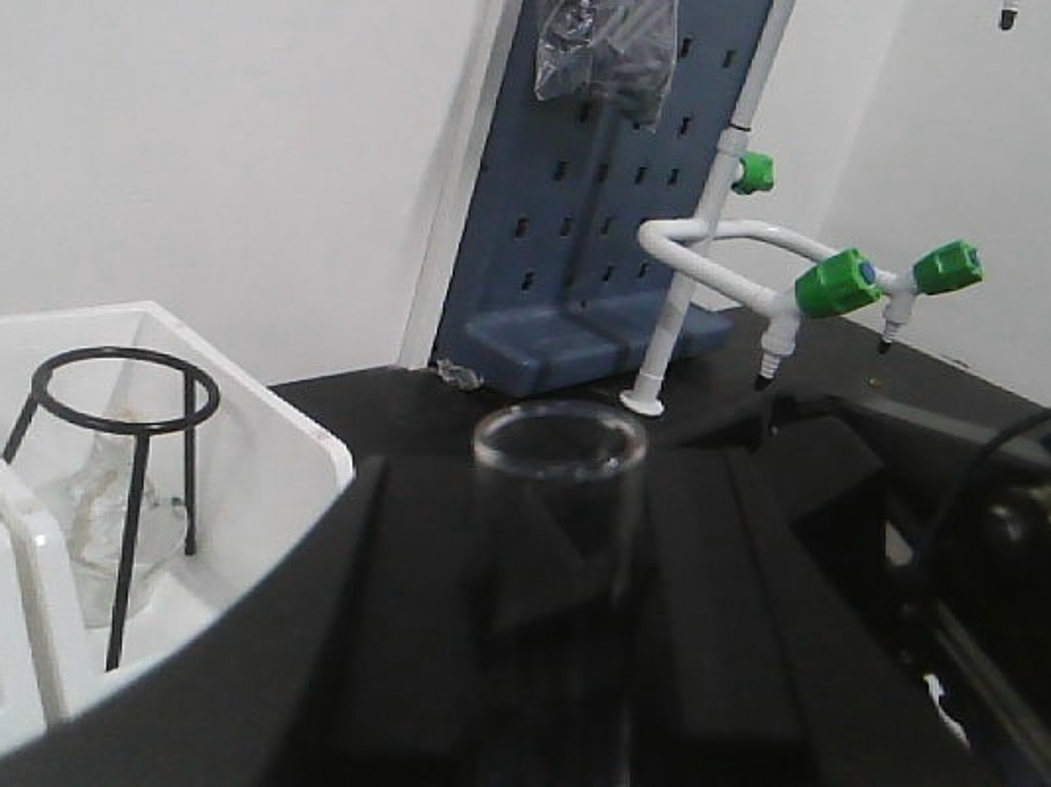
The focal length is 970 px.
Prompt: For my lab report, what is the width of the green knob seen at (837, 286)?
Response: The green knob seen at (837, 286) measures 5.6 cm across.

